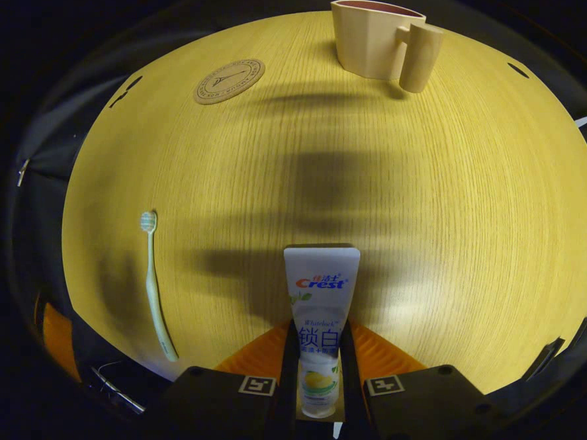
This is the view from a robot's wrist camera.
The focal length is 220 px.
Prompt: Distance of the spot at pixel <170, 118> from the lens?
A: 21.5 cm
B: 10.6 cm
Response: A

Prompt: How far is the spot at pixel <496, 206> located from the spot at pixel <421, 161>?
A: 2.5 cm
B: 1.4 cm
C: 8.2 cm
D: 4.5 cm
Response: C

Prompt: Tell me if the spot at pixel <421, 161> is farther away than the spot at pixel <165, 248>.
A: No
B: Yes
Response: A

Prompt: If you measured straight from the spot at pixel <478, 229> to the spot at pixel <170, 118> with a ruler, what would you get?
A: 18.0 cm
B: 36.1 cm
Response: B

Prompt: How far is the spot at pixel <437, 166> from me, looking through this camera?
A: 13.4 cm
B: 7.8 cm
Response: A

Prompt: Looking at this photo, what's the depth of the spot at pixel <436, 143>?
A: 21.4 cm
B: 13.6 cm
Response: B

Prompt: For the log: distance between the spot at pixel <165, 248> and the spot at pixel <436, 143>?
A: 26.8 cm
B: 53.4 cm
Response: A

